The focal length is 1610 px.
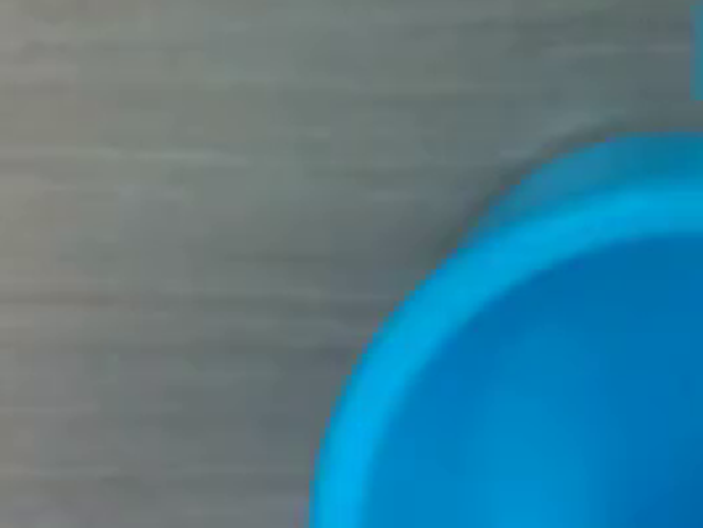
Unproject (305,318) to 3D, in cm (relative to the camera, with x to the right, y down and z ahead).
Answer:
(-0.8, 0.9, 28.2)

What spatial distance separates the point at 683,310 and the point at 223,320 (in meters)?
0.080

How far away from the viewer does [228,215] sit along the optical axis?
0.915 feet

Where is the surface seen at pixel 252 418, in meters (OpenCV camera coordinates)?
(-0.017, 0.027, 0.289)

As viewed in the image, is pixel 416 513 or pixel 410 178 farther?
pixel 410 178

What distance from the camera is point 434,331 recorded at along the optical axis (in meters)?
0.202

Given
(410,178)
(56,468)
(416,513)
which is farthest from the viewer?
(56,468)

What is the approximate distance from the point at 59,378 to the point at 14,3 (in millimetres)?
66

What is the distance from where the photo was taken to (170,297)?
0.934ft

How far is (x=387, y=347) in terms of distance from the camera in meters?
0.203

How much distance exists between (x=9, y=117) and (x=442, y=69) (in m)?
0.074

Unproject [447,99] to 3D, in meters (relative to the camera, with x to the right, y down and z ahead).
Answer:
(0.016, -0.028, 0.268)

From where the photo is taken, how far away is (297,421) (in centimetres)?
28.8

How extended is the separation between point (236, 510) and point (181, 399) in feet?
0.075

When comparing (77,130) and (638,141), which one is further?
(77,130)

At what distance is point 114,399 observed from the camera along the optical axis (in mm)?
292

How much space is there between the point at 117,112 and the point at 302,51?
0.109 ft

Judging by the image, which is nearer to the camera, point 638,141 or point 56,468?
point 638,141

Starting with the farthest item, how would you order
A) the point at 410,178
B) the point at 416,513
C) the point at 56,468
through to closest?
the point at 56,468 > the point at 410,178 > the point at 416,513

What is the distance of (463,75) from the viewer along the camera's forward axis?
0.266 meters

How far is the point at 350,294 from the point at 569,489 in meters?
0.051

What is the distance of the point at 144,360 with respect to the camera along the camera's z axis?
0.289 metres

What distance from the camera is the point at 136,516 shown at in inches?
11.71
